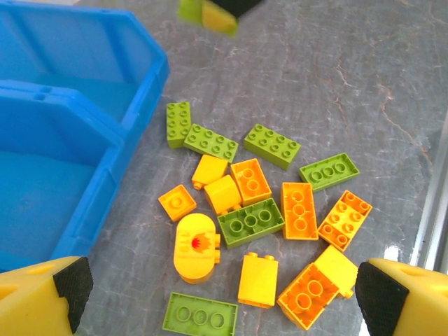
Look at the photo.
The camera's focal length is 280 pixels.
A gripper sweeps horizontally across the image from the right edge to the left edge. Which does it pass first, the small green brick seen at (x=203, y=140) or the lime green square lego seen at (x=334, y=169)?
1. the small green brick
2. the lime green square lego

2

In the camera image, which one lacks the other on its right side: the lime green square lego seen at (x=334, y=169) or the small green brick seen at (x=203, y=140)?
1. the small green brick
2. the lime green square lego

2

